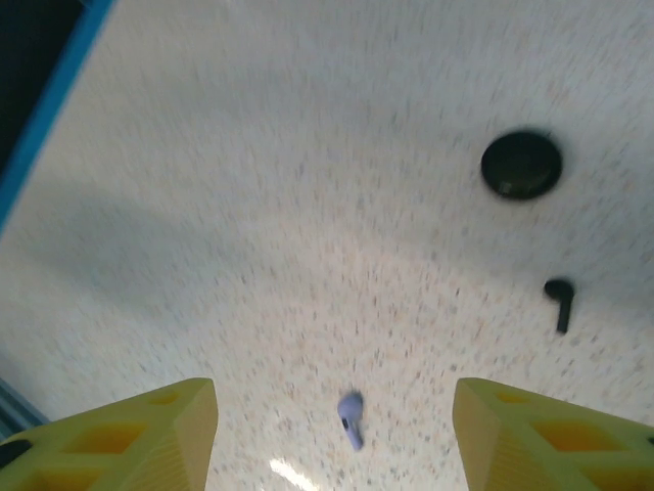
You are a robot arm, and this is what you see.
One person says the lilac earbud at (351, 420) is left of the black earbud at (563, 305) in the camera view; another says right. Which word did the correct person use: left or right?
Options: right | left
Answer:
left
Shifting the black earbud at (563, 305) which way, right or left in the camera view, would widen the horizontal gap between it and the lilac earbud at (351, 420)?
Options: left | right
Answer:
right
